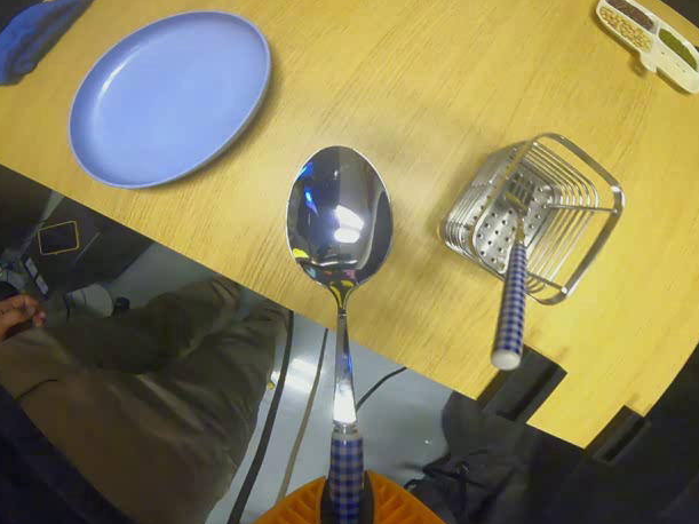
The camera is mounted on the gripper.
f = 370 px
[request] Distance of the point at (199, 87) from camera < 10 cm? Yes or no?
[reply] No
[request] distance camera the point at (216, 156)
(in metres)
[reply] 0.279
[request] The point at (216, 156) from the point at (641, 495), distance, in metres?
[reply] 0.936
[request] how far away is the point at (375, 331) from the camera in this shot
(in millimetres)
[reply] 315
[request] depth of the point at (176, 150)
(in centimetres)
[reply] 29.3
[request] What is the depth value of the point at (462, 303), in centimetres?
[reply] 30.7
